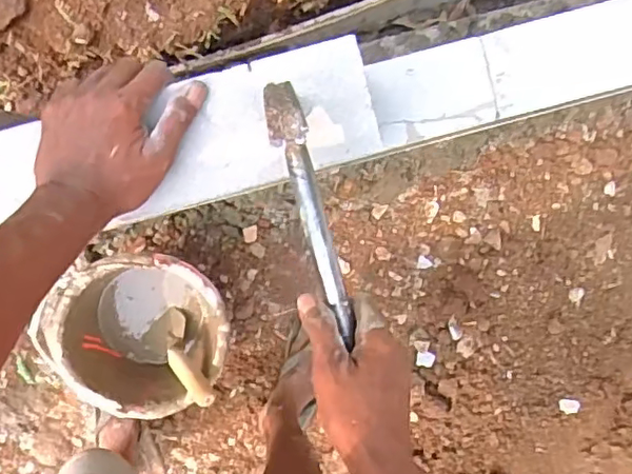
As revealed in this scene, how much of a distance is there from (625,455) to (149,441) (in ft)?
2.992

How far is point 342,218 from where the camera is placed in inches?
48.10

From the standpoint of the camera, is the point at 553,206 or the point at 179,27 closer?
the point at 179,27

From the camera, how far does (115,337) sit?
3.951 ft

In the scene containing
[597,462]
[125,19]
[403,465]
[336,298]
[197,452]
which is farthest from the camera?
[197,452]

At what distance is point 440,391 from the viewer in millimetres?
1232

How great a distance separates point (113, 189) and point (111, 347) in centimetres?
78.6

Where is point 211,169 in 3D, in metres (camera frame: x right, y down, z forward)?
(-0.088, -0.057, 0.526)

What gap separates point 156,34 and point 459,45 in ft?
1.767

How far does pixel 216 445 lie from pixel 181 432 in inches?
3.02

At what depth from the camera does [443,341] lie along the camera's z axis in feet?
4.039

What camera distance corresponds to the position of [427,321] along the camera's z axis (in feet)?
4.076

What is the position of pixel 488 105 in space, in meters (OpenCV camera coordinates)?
(0.197, -0.150, 0.713)

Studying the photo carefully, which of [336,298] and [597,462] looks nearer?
[336,298]

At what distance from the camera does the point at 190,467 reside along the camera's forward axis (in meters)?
1.300

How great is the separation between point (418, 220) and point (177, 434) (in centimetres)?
65.9

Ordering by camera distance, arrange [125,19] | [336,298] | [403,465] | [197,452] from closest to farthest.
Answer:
[403,465] < [336,298] < [125,19] < [197,452]

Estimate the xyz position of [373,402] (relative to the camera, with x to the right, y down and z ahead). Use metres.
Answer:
(0.040, 0.116, 0.435)

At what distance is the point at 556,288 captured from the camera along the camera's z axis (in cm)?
122.0

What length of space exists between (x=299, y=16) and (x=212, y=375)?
66.2 cm

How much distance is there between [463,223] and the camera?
1225mm

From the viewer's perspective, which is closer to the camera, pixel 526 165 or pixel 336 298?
pixel 336 298

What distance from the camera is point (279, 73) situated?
51.9 cm
